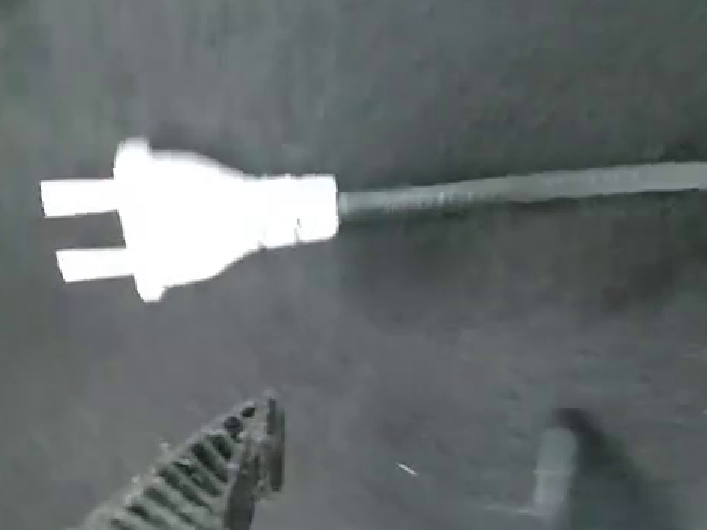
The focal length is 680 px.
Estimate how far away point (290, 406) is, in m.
0.157
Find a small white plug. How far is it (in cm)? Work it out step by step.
Position in the image: (194, 215)
Opposite edges: (171, 152), (215, 275)
Apparent size = sqrt((215 - 171)^2 + (275 - 152)^2) = 131 px
Actual size: about 2.6 cm
Depth = focal length * actual size / apparent size = 680 * 2.6 / 131 = 13.5 cm
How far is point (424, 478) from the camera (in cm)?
16.7
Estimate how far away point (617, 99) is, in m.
0.120
